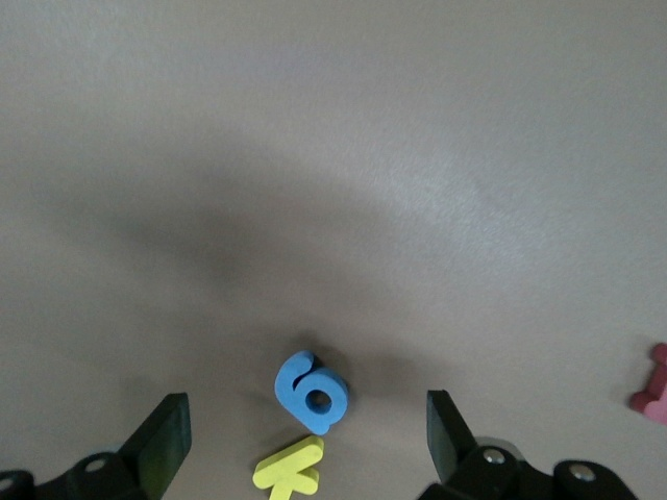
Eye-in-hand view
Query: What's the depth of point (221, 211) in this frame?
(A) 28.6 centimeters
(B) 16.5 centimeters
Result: B
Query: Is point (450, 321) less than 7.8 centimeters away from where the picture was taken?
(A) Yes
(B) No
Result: B
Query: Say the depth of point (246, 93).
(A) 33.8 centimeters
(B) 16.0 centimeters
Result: B
